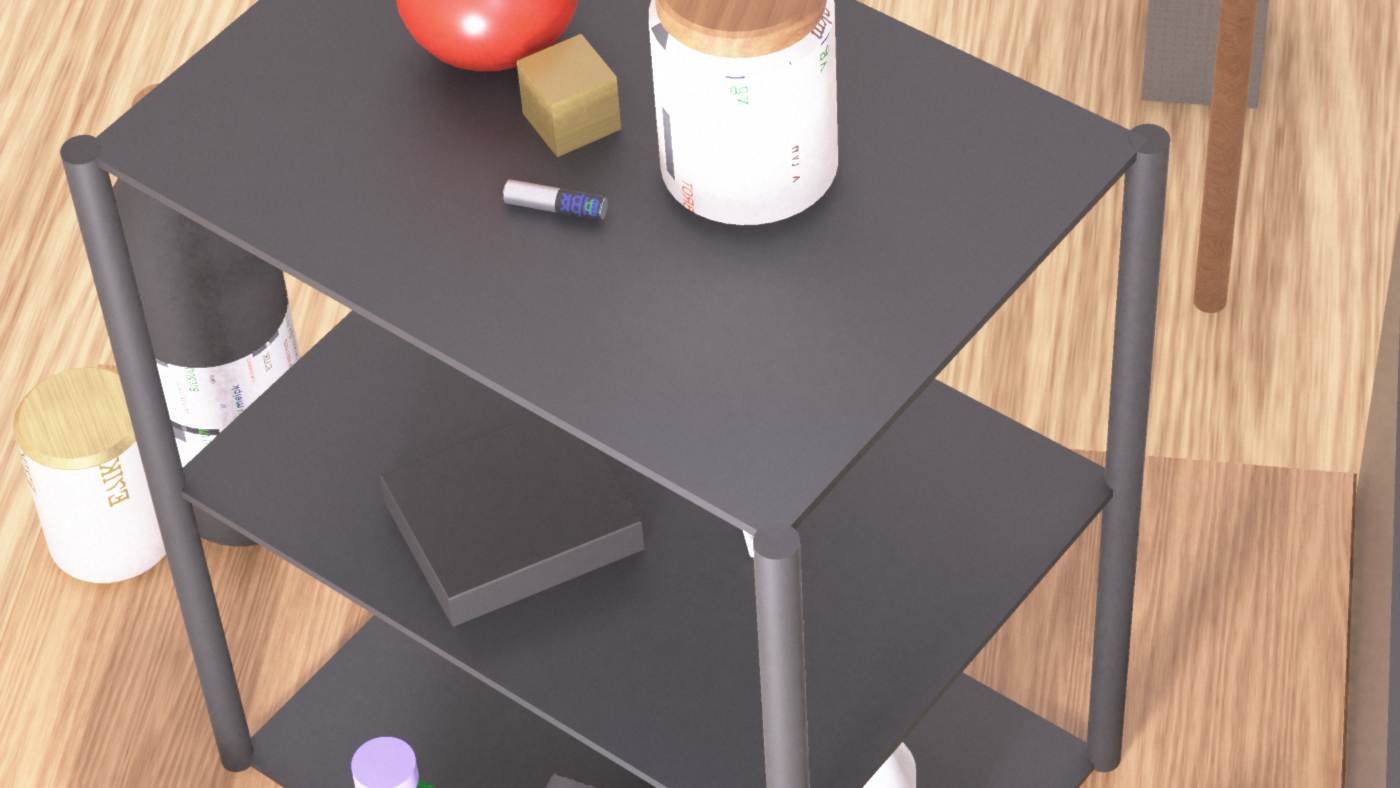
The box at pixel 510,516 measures 0.1 metres across.
